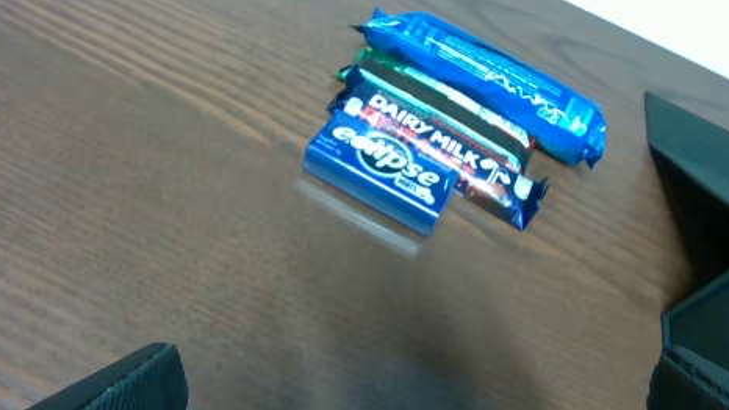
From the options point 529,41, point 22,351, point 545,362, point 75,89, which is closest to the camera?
point 22,351

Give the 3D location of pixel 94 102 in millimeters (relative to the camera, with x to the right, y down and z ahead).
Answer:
(-139, -53, 275)

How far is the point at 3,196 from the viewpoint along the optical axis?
0.765 ft

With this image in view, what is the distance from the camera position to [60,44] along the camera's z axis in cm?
29.4

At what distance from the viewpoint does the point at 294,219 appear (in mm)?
262

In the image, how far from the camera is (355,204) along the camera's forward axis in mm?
278

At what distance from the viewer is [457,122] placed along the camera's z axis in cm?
31.6

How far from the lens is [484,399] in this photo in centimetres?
22.9

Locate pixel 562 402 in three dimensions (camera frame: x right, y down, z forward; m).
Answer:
(0.095, 0.095, 0.237)

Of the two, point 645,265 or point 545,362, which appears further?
point 645,265

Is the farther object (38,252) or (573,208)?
(573,208)

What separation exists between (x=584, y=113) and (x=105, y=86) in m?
0.282

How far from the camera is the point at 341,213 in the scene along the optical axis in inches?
10.72

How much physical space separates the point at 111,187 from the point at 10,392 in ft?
0.308

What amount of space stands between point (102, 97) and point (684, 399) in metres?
0.290

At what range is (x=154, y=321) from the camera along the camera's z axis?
217 mm

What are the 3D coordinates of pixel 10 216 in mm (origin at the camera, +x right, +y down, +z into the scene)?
(-149, 5, 229)

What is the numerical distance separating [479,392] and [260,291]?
0.110 meters

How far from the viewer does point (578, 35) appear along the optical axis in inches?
18.51

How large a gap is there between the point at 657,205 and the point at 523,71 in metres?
0.140

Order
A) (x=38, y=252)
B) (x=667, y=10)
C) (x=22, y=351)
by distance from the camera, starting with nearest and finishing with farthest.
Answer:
(x=22, y=351), (x=38, y=252), (x=667, y=10)

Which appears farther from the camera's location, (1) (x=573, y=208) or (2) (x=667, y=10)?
(2) (x=667, y=10)

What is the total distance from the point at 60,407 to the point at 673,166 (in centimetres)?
41.9
